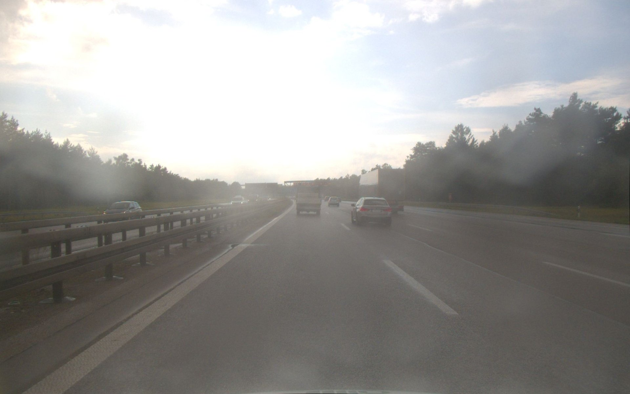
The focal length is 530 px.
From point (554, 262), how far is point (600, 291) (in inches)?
162

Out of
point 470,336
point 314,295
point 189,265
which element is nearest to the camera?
point 470,336

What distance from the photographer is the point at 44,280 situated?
263 inches

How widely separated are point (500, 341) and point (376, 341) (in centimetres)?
131

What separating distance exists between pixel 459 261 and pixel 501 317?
6071 mm

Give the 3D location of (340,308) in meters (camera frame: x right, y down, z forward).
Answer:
(0.27, 1.50, 7.25)

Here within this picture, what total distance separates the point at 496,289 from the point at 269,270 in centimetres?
448

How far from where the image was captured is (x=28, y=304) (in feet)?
24.4

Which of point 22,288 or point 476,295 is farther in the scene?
point 476,295

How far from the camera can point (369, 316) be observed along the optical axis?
6.85 m

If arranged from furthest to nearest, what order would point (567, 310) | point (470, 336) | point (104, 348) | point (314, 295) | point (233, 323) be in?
point (314, 295) → point (567, 310) → point (233, 323) → point (470, 336) → point (104, 348)

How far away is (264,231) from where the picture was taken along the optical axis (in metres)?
23.1

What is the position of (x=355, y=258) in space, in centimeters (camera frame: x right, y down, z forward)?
(90, 155, 1343)

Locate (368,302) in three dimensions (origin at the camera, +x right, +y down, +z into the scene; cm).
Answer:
(72, 152, 777)

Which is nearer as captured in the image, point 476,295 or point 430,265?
point 476,295

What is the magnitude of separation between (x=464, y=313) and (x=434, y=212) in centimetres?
4160

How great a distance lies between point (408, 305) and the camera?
25.5ft

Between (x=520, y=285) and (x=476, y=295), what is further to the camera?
(x=520, y=285)

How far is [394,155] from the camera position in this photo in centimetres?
4823

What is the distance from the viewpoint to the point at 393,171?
48.3 m

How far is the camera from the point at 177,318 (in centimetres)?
651

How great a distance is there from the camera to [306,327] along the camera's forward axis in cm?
621

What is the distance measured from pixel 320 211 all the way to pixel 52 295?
33917 millimetres
